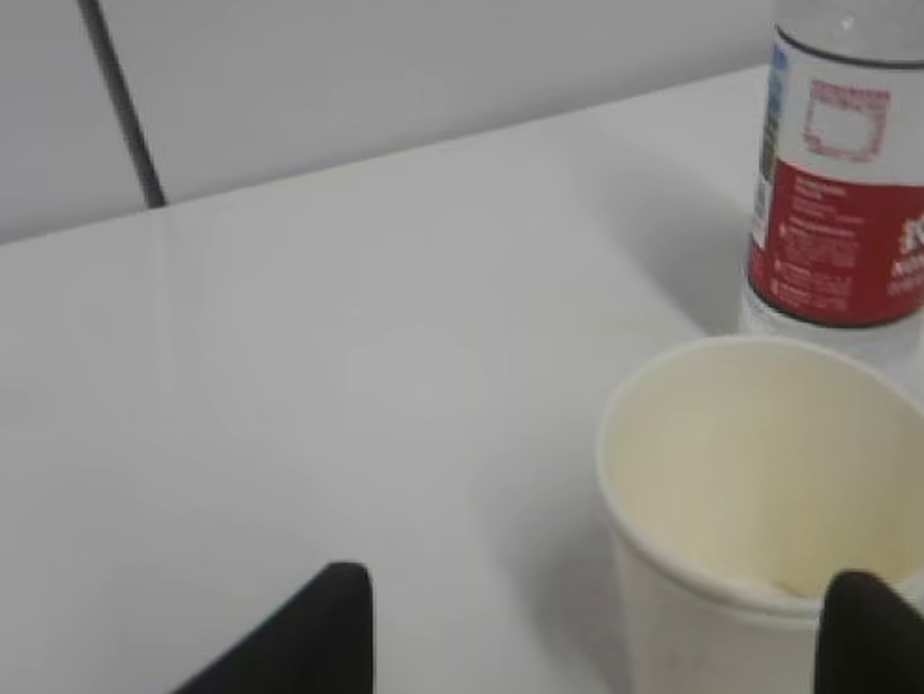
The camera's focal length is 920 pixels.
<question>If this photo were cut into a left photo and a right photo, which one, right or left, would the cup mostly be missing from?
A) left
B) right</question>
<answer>A</answer>
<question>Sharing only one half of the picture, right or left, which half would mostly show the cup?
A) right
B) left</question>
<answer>A</answer>
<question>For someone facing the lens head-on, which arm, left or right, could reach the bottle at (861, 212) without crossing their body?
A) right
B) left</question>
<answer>B</answer>
